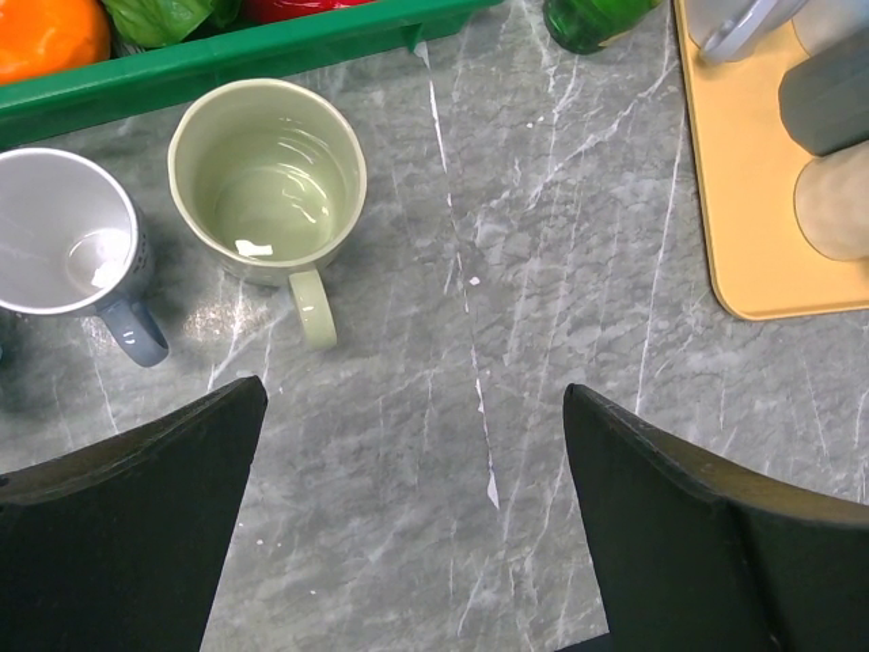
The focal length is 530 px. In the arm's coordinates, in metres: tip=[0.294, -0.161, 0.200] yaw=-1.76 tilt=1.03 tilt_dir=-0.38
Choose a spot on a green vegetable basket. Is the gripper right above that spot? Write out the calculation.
Green vegetable basket: at (246, 46)
Where the gripper would land: (334, 392)
Error right in the image ≈ -0.057 m
Error up in the image ≈ 0.171 m
Image right, in the arm's axes = (cos(yaw), sin(yaw)) = (cos(-1.76), sin(-1.76)) = (-0.188, -0.982)
Image up, in the arm's axes = (-sin(yaw), cos(yaw)) = (0.982, -0.188)
Move = error right * image right + error up * image up = -0.057 * (-0.188, -0.982) + 0.171 * (0.982, -0.188) = (0.179, 0.024) m
Target = tip + move = (0.294, -0.161) + (0.179, 0.024) = (0.473, -0.137) m
Distance to move = sqrt(0.179^2 + 0.024^2) = 0.181 m
Lined up (within 0.02 m)? 0.181 >= 0.02, so no
